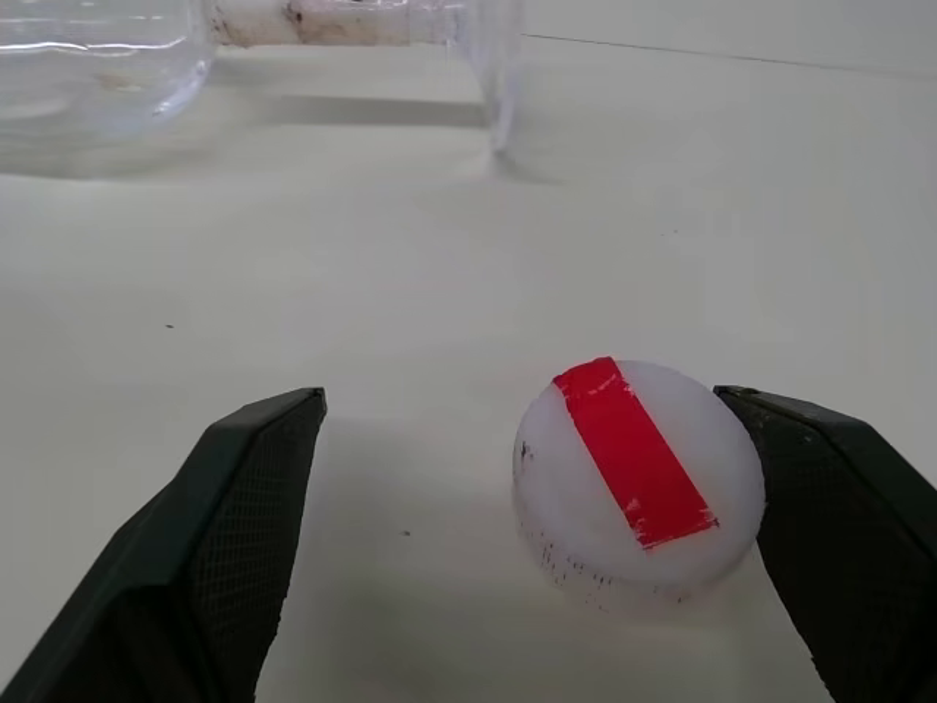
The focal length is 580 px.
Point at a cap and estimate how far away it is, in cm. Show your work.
Pixel: (640, 481)
Opposite edges: (514, 484), (763, 484)
Apparent span = 763 - 514 = 249 px
Physical span ≈ 3.4 cm
Distance = focal length * physical span / apparent span = 580 * 3.4 / 249 = 7.9 cm
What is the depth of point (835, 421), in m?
0.07
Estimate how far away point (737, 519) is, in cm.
7.7
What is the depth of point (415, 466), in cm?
9.4
